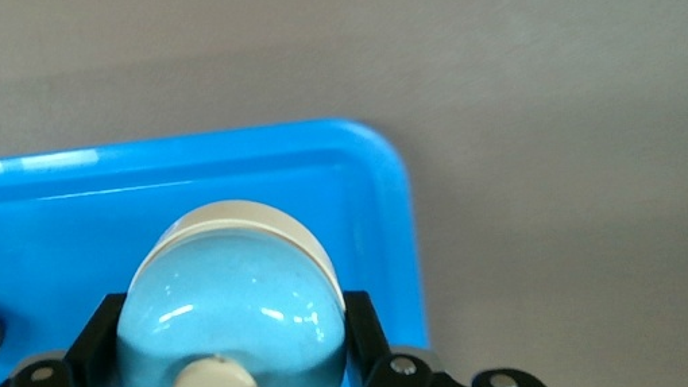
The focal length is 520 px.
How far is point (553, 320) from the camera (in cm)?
26.9
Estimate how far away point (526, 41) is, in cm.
27.0
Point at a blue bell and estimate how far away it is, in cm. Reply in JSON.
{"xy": [234, 325], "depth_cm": 11.5}
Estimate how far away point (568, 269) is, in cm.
26.9
